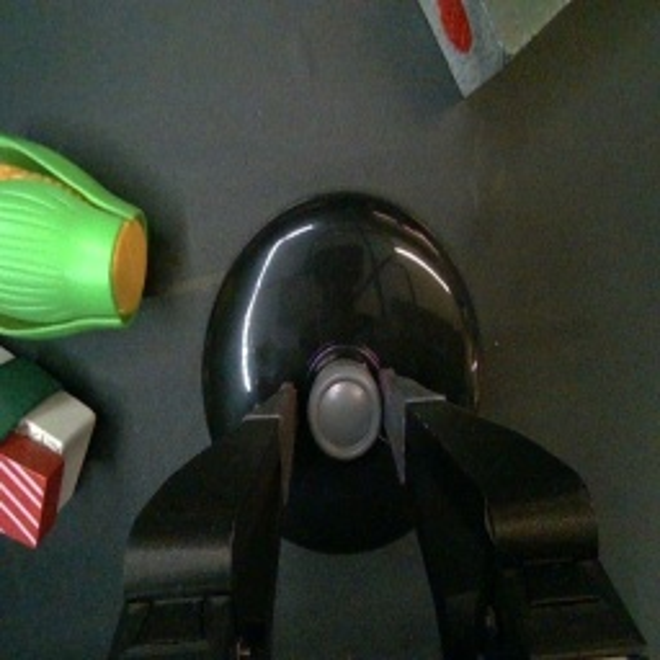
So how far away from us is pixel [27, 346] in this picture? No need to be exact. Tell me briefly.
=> Somewhere near 0.17 m.
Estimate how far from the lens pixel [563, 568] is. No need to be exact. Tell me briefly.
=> Roughly 0.07 m from the viewpoint.
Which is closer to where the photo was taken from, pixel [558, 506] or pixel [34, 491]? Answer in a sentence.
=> Pixel [558, 506] is nearer the lens.
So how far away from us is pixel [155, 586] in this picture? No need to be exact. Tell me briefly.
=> Roughly 0.07 m.
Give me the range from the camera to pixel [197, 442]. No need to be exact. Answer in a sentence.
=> It's about 0.18 m away.
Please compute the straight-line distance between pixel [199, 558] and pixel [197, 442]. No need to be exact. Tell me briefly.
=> ~0.11 m
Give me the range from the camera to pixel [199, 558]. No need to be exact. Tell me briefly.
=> Roughly 0.07 m from the viewpoint.
